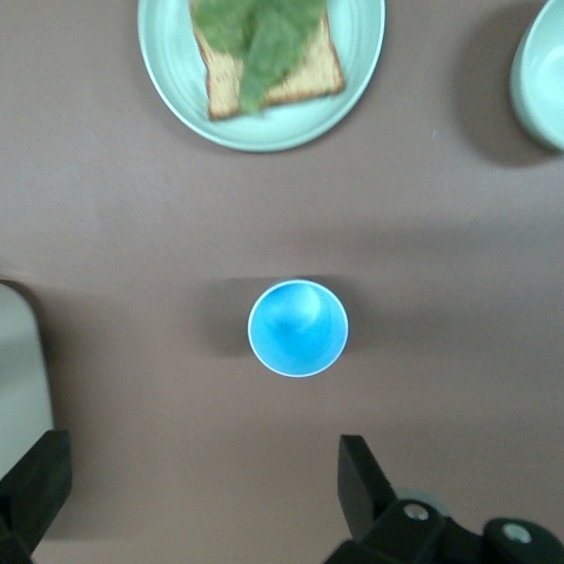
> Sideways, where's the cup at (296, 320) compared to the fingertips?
6.9 centimeters right.
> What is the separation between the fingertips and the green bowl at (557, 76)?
42.1 centimeters.
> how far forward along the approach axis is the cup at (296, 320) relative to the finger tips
27.0 centimeters.
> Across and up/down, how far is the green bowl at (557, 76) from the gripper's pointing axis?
27.8 centimeters right, then 21.7 centimeters up.
